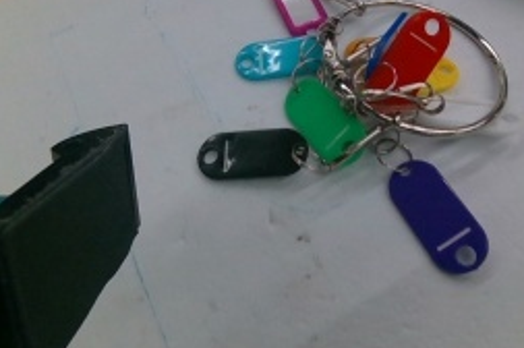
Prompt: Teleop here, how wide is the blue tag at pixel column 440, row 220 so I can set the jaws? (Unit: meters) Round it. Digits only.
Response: 0.02

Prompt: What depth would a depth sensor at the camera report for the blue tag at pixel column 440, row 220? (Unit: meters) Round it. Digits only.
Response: 0.17

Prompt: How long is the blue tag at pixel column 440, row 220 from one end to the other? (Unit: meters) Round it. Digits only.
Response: 0.05

